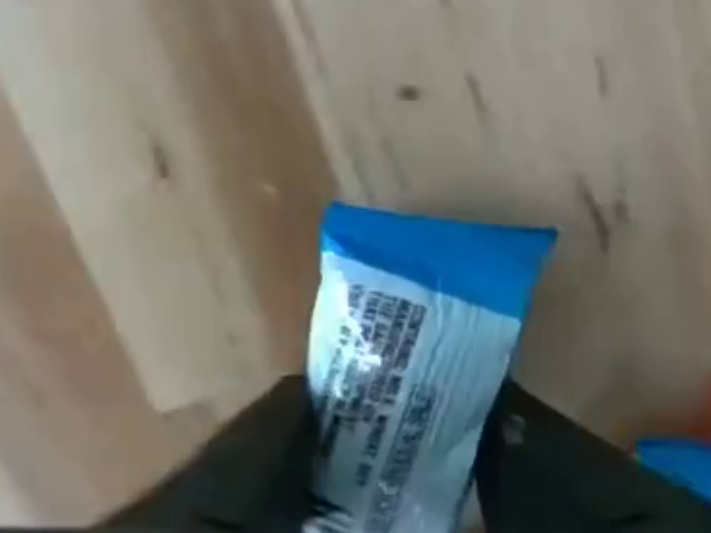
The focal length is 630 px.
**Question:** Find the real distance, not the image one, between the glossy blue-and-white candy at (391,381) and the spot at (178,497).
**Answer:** 1.4 inches.

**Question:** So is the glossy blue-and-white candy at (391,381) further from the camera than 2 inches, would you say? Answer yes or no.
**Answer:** Yes.

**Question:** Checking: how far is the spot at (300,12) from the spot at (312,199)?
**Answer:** 1.1 inches.

